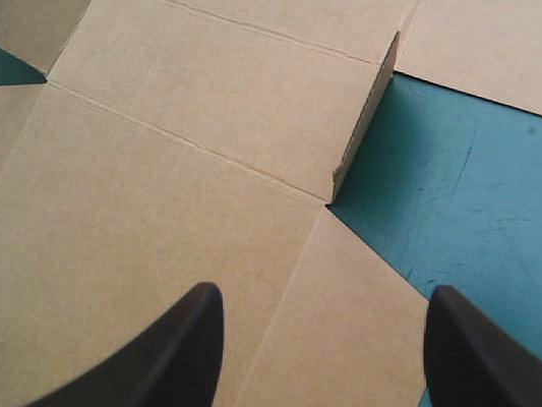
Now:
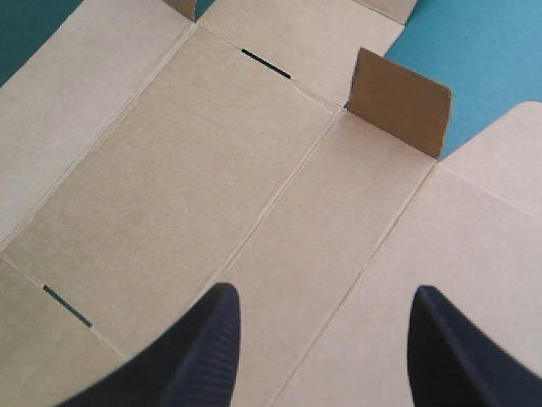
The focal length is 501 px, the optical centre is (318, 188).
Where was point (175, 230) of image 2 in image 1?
[87, 283]
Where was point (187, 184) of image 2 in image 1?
[84, 228]
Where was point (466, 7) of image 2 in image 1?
out of view
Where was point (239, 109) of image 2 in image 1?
[111, 122]
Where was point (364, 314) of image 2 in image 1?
[316, 293]
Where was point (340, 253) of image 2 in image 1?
[266, 234]
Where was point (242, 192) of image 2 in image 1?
[142, 211]
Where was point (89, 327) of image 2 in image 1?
out of view
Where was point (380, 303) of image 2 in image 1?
[330, 272]
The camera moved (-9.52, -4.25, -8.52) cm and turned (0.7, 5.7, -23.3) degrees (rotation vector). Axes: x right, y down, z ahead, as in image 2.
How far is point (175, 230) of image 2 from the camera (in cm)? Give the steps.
In image 1: (87, 283)
Lens distortion: small
Without the rotation = (87, 283) rotated by (-0.7, -5.7, 23.3) degrees = (3, 179)
Parallax in x = 3 − 175 = -172 px
Pixels from centre = 3 − 318 = -315 px
Depth = (focal length × move right − pixels from centre × move ahead) / parallax = (501 × (-9.52) − (-315) × (-8.52)) / (-172) = (-4769.52 − 2683.8) / (-172) = -7453.32 / (-172) = 43.3 cm
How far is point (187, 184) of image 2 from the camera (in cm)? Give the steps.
In image 1: (84, 228)
Lens distortion: small
Without the rotation = (84, 228) rotated by (-0.7, -5.7, 23.3) degrees = (24, 125)
Parallax in x = 24 − 187 = -163 px
Pixels from centre = 24 − 318 = -294 px
Depth = (focal length × move right − pixels from centre × move ahead) / parallax = (501 × (-9.52) − (-294) × (-8.52)) / (-163) = (-4769.52 − 2504.88) / (-163) = -7274.4 / (-163) = 44.6 cm
